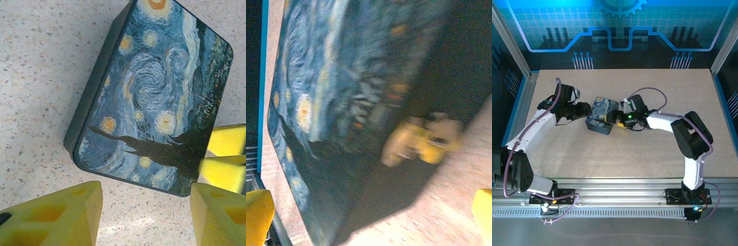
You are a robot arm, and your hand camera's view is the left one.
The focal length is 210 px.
**pointing at the tin seen at (153, 89): required horizontal and vertical move
Use metres.**
right: 0.007 m; up: 0.008 m

**How far does the tin seen at (153, 89) lie from the point of view of this shot? Use metres.**
0.189 m

